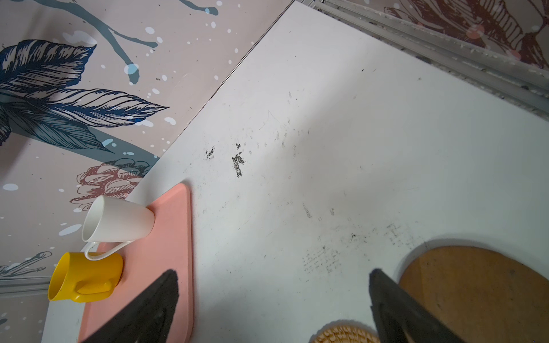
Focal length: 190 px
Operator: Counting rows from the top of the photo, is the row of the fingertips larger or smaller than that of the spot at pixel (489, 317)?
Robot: Smaller
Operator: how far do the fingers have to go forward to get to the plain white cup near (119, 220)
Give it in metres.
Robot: 0.231 m
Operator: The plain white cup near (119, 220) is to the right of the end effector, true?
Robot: No
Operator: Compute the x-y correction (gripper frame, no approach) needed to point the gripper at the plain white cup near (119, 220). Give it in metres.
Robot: 0.295 m to the left and 0.164 m down
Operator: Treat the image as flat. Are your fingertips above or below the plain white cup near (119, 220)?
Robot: Below
